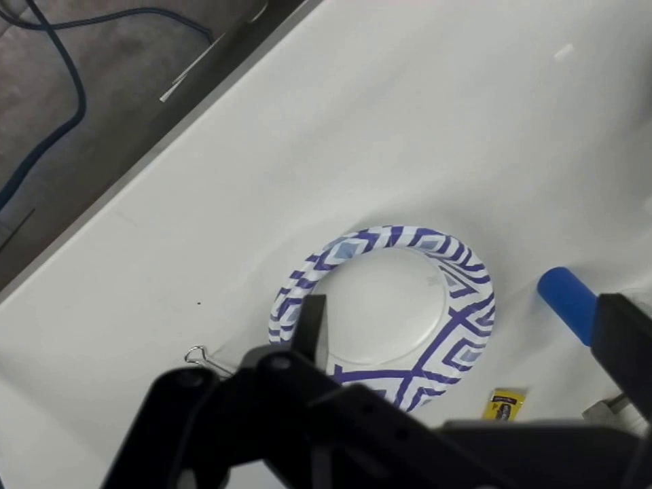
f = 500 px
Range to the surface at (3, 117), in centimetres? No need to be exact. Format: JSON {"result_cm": 112}
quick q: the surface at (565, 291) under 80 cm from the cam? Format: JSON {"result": true}
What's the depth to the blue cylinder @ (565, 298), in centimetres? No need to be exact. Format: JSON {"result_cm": 34}
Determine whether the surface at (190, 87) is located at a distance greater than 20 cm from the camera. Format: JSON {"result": true}
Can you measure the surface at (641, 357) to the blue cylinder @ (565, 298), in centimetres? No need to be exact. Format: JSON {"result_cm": 24}
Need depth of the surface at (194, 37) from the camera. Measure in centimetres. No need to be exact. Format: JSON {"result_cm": 108}
